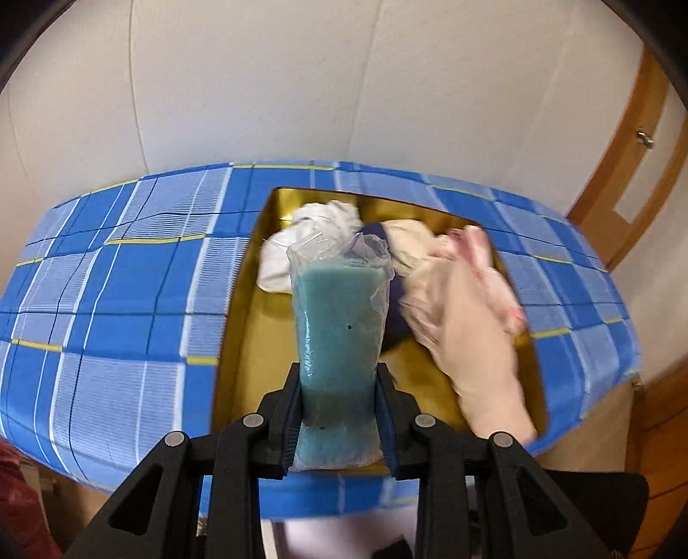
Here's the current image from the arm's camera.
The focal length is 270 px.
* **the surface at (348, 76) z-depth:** 30.8 cm
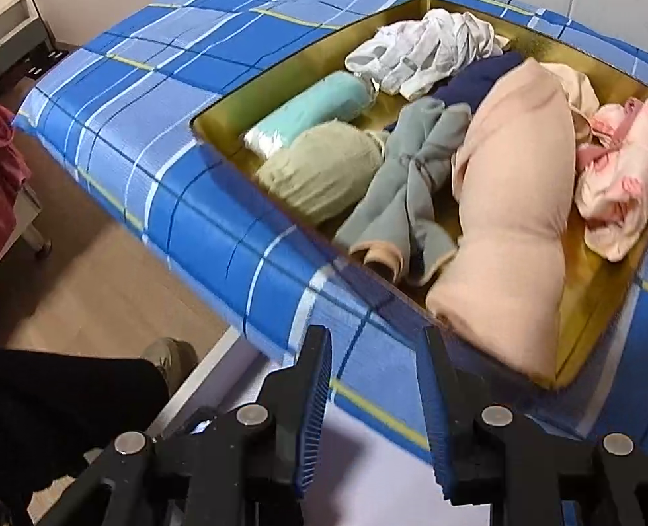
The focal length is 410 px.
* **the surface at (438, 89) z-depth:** 28.4 cm
